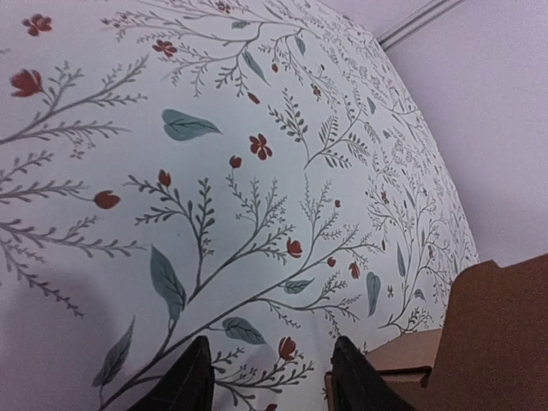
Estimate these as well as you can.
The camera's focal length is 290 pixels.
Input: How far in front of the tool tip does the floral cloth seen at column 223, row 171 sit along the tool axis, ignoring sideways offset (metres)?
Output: 0.073 m
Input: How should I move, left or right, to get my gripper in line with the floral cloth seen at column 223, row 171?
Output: left
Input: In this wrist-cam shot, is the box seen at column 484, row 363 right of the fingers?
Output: yep
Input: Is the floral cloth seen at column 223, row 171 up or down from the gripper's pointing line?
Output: up
